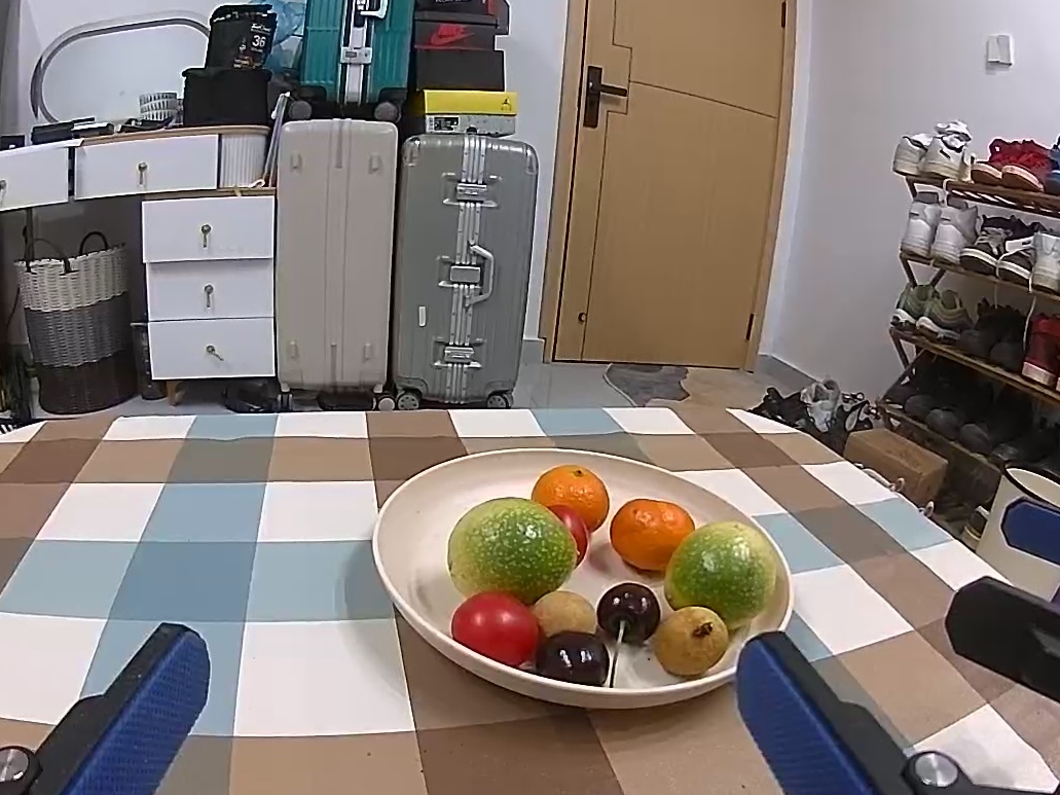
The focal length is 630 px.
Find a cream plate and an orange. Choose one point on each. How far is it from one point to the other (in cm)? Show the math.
Cream plate: pixel (415, 519), depth: about 31.2 cm
Orange: pixel (650, 529), depth: about 28.8 cm
Gap across the image: about 11.2 cm
Depth gap = 31.2 - 28.8 = 2.4 cm
Total distance = sqrt(gap across the image^2 + depth gap^2) = sqrt(11.2^2 + 2.4^2) = 11.5 cm
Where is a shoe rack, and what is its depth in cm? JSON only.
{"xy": [918, 342], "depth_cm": 132.6}
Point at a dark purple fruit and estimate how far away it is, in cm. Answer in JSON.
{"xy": [576, 658], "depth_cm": 21.6}
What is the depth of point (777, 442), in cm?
49.0
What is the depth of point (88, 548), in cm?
28.2
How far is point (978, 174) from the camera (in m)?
1.035
